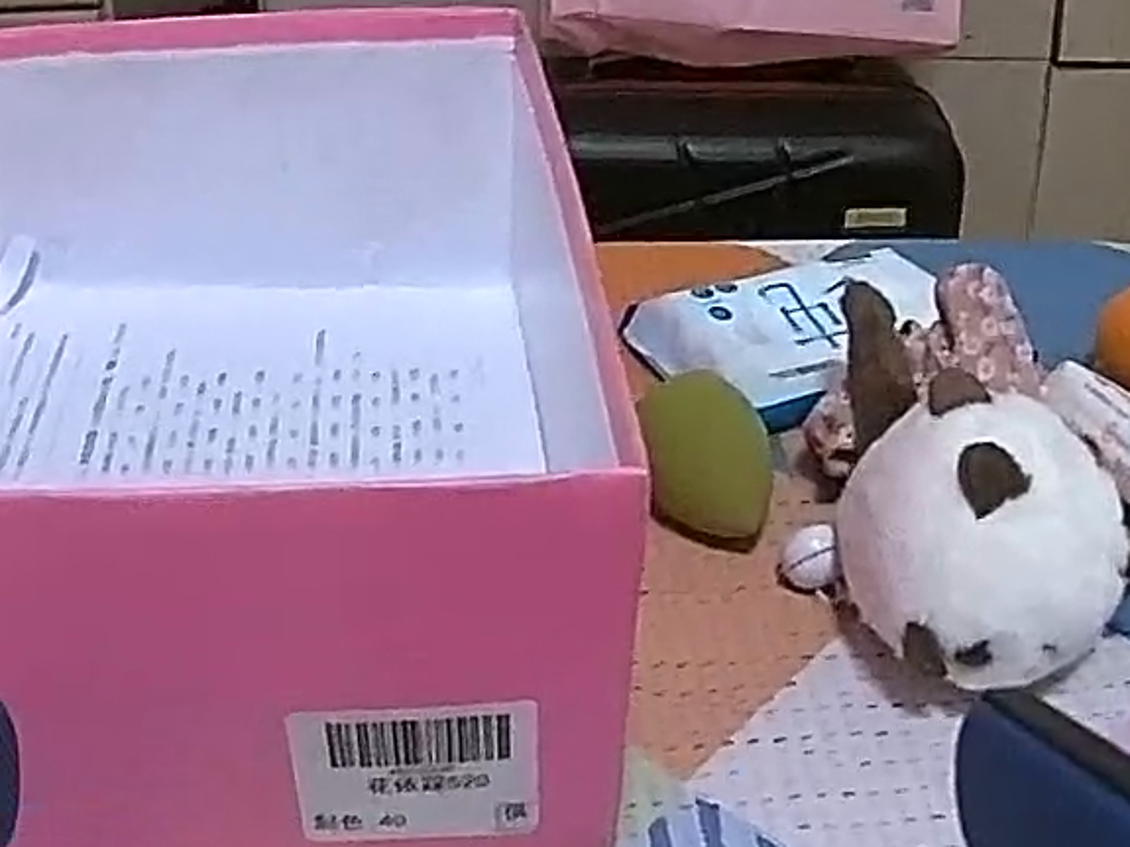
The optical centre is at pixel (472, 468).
Input: Where in 3D space is the pink cardboard shoebox, relative to the camera? Use the camera axes x right, y down, z forward and give the answer in cm.
Output: (-9.8, 1.1, 48.4)
Input: What translation vector, in cm, points from the camera to the barcode label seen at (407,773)? Axes: x right, y down, z forward.
Output: (-1.3, 8.3, 28.6)
